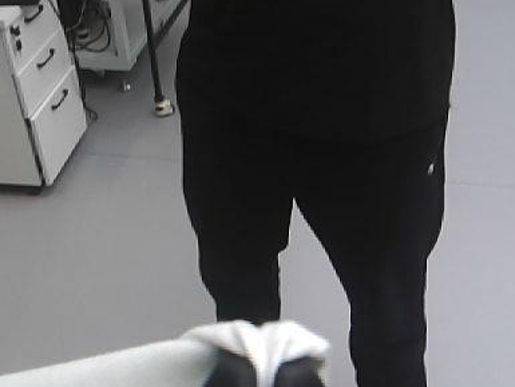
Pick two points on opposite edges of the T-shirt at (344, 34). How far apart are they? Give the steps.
True span ≈ 32.6 cm
Opposite edges: (186, 34), (454, 34)
Apparent span = 454 - 186 = 268 px
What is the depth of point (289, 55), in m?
0.76
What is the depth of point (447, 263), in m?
1.82
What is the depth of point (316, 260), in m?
1.82
